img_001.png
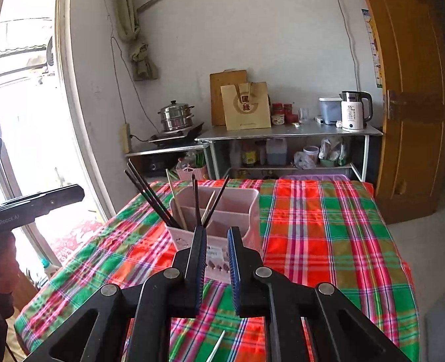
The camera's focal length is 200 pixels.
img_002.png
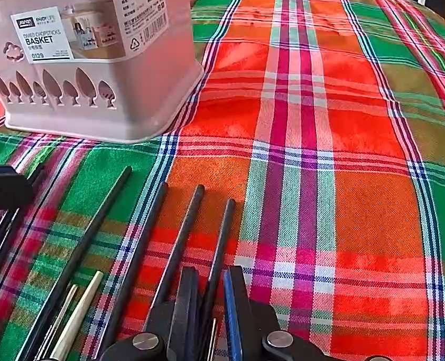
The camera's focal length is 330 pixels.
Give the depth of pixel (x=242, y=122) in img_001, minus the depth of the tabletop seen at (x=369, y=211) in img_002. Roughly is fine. 1.2 meters
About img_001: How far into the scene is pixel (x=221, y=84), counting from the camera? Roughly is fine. ~1.5 meters
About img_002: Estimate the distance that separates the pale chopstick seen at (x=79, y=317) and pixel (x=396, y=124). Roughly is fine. ~0.2 meters
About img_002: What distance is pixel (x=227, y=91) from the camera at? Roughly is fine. ~0.2 meters
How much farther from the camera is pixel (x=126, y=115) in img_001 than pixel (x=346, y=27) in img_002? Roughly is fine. 1.2 meters
